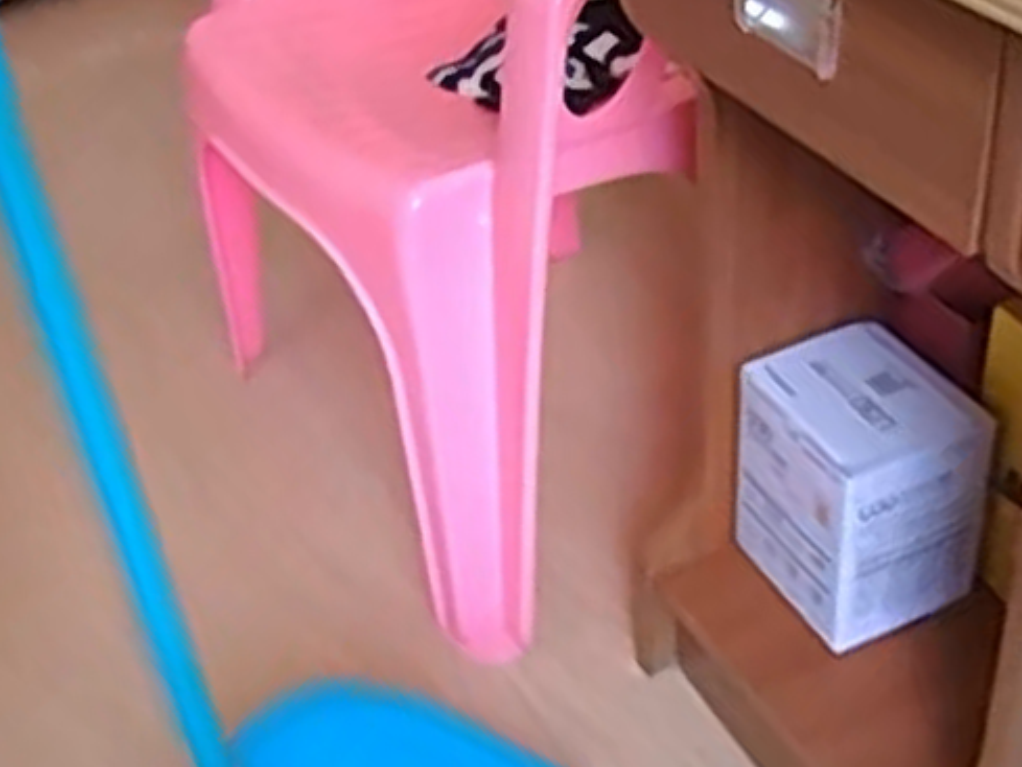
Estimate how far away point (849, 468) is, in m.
0.955
